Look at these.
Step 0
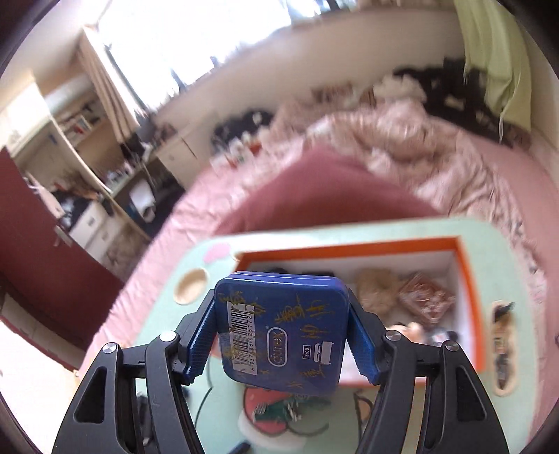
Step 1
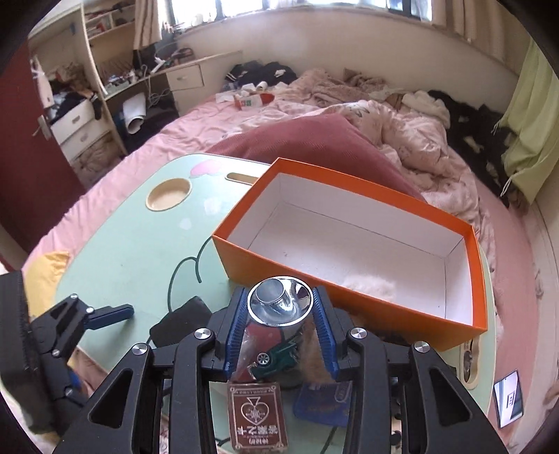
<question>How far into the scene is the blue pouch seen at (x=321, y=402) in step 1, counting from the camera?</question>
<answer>Maybe 120 mm.</answer>
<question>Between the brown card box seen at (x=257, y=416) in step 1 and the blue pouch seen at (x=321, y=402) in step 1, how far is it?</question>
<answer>About 48 mm apart.</answer>
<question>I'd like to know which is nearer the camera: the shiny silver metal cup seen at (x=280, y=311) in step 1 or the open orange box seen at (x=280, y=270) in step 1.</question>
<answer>The shiny silver metal cup, it seems.</answer>
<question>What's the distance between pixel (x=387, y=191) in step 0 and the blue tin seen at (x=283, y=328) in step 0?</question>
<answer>Around 306 mm.</answer>
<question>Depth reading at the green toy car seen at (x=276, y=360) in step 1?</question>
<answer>The depth is 138 mm.</answer>
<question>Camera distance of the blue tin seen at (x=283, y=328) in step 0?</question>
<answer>The depth is 89 mm.</answer>
